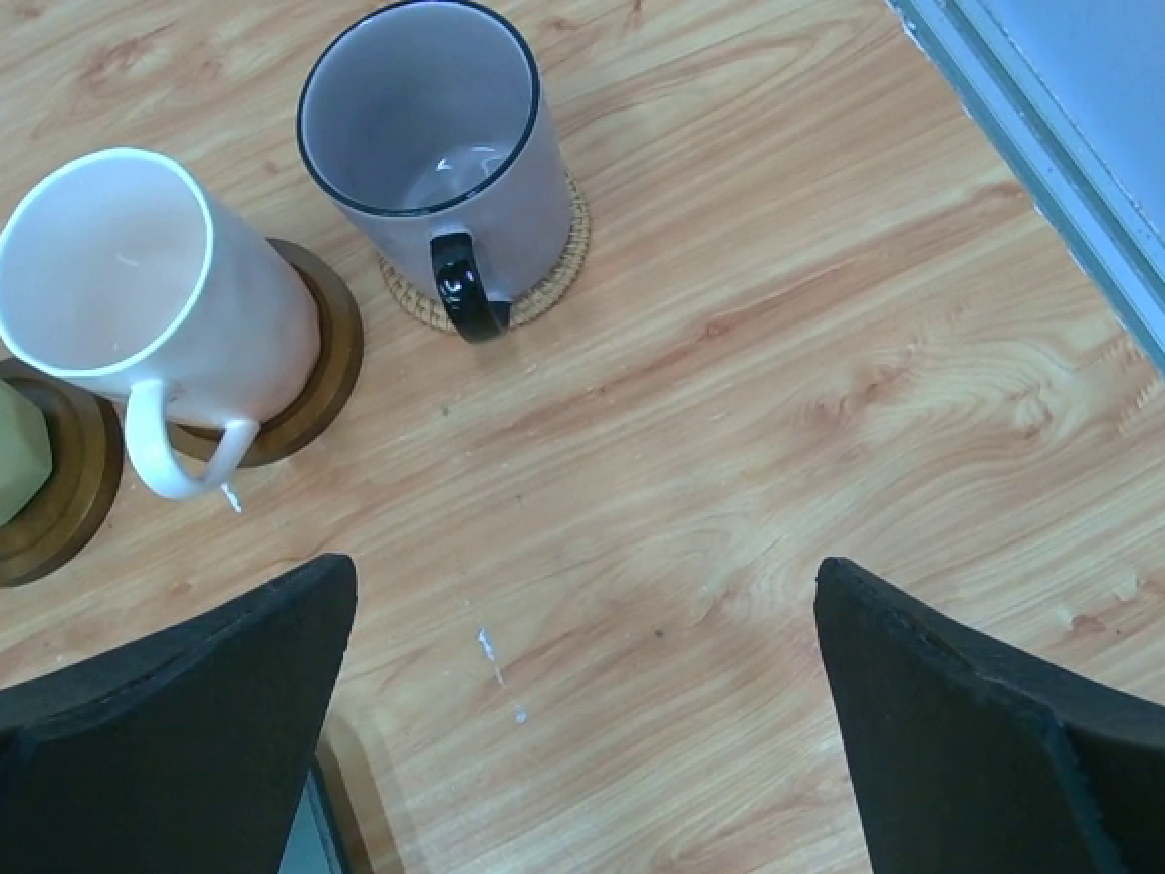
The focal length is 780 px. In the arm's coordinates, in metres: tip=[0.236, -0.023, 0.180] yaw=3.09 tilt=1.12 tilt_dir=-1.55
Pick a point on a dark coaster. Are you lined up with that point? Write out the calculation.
Dark coaster: at (65, 513)
Where the gripper would land if it went straight down: (657, 631)
Offset right in the image: about -0.267 m
Offset up in the image: about 0.052 m
Image right, in the arm's axes = (cos(yaw), sin(yaw)) = (cos(3.09), sin(3.09)) = (-0.999, 0.052)
Image up, in the arm's axes = (-sin(yaw), cos(yaw)) = (-0.052, -0.999)
Move = offset right * image right + offset up * image up = -0.267 * (-0.999, 0.052) + 0.052 * (-0.052, -0.999) = (0.264, -0.066) m
Goal = tip + move = (0.236, -0.023) + (0.264, -0.066) = (0.500, -0.089) m
Length of the move = sqrt(0.264^2 + (-0.066)^2) = 0.272 m
Lined up (within 0.02 m)? 0.272 >= 0.02, so no
